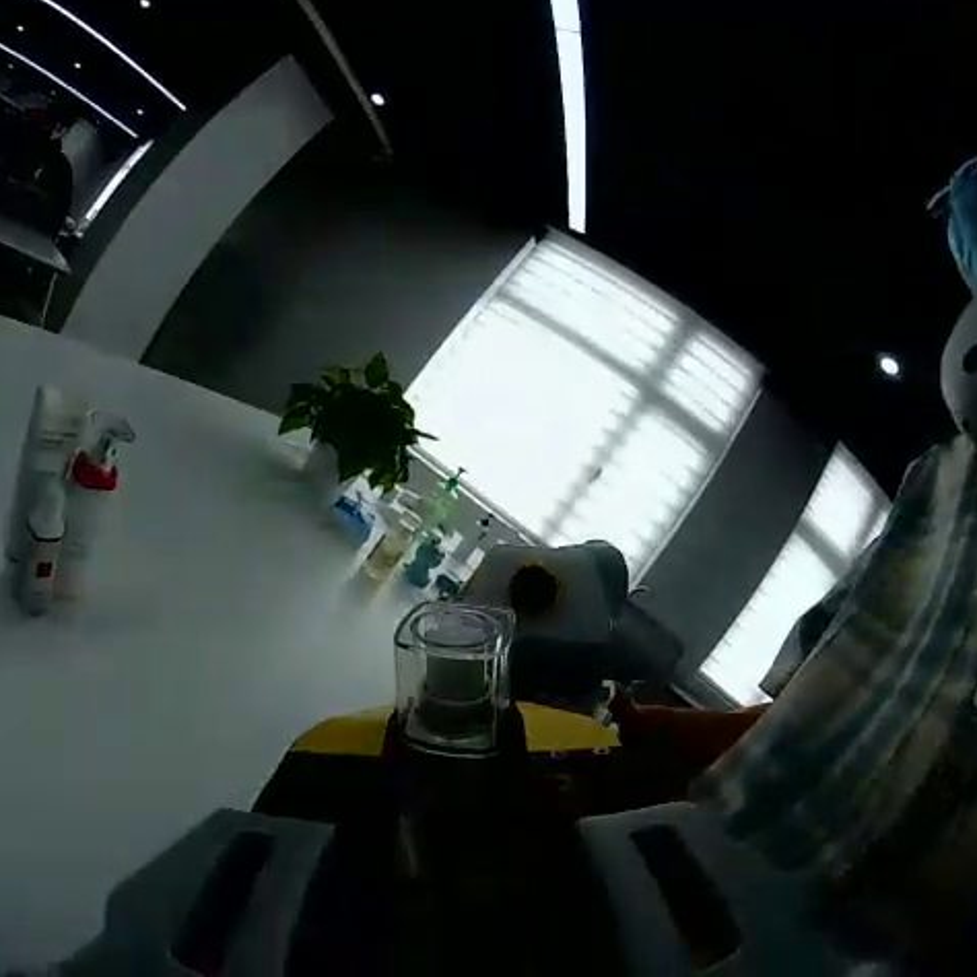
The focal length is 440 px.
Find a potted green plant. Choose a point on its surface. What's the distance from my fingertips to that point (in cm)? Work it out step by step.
Where the fingertips would meet: at (437, 677), depth ≈ 12.4 cm
Potted green plant: at (355, 411), depth ≈ 103.6 cm
Ahead = object depth − fingertip depth = 103.6 − 12.4 = 91.2 cm
Right of the fingertips ≈ -22.0 cm
Down from the fingertips ≈ -29.1 cm
Total distance = √(ahead² + right² + down²) = √(91.2² + (-22.0)² + (-29.1)²) = 98.2 cm
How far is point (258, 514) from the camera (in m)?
0.737
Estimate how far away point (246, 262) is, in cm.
275.2
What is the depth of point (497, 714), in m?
0.097
